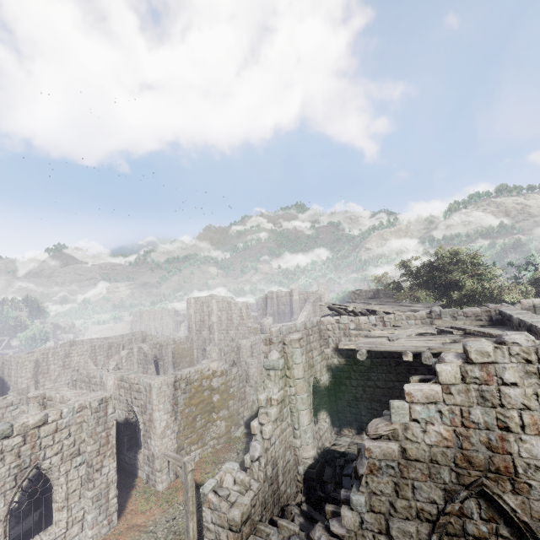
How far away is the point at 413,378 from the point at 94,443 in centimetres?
1460

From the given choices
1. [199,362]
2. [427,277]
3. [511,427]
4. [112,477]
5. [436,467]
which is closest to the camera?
[511,427]

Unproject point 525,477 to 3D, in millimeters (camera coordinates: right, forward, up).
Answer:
(4904, 5188, -3980)

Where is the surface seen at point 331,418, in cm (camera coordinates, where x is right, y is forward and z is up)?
(367, 1619, -893)

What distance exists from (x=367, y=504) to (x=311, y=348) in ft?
29.0

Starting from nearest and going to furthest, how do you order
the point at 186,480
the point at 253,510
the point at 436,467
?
the point at 436,467, the point at 253,510, the point at 186,480

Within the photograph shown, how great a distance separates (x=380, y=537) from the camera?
6.21 metres

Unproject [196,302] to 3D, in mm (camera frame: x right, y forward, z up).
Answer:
(-11963, 43750, -5264)

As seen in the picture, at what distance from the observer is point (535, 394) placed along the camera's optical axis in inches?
204

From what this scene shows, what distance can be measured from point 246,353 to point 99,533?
772 inches

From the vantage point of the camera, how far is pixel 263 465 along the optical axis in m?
9.63

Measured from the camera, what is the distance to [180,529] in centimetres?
1264

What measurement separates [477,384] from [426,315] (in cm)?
1004

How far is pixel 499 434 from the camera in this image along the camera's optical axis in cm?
539

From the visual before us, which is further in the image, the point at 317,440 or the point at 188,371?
the point at 188,371

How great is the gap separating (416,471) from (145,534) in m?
13.7

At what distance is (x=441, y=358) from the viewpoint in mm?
6148

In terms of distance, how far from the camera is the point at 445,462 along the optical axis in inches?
227

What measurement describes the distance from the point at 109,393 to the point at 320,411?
1143cm

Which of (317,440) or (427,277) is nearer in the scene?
(317,440)

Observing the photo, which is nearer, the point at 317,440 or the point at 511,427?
the point at 511,427

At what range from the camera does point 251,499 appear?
832 centimetres

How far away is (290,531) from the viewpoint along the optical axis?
7.73m
